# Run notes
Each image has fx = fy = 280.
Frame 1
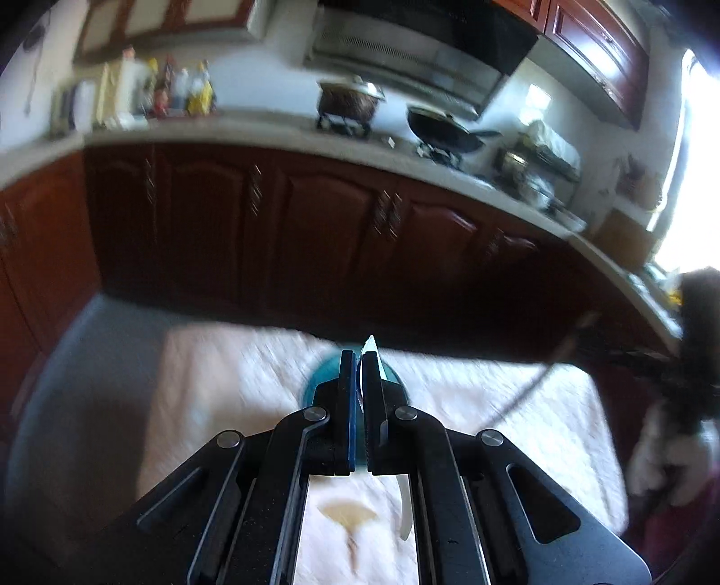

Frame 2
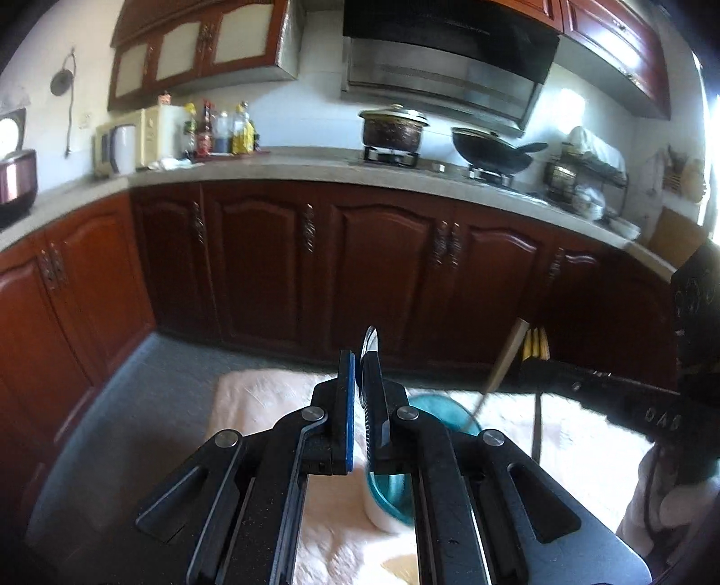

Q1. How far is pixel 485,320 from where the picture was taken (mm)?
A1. That's 906 millimeters.

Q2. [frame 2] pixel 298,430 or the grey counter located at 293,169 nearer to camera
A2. The closer one is pixel 298,430.

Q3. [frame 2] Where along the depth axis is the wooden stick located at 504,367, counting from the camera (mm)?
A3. That's 209 millimeters.

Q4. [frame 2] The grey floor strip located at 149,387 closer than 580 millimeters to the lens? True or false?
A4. False

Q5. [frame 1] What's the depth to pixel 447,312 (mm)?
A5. 1089 millimeters or so.

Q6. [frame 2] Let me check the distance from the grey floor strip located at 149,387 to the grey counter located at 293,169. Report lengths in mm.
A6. Around 1005 millimeters, point to point.

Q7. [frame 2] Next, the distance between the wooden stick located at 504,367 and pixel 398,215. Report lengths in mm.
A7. They're about 624 millimeters apart.

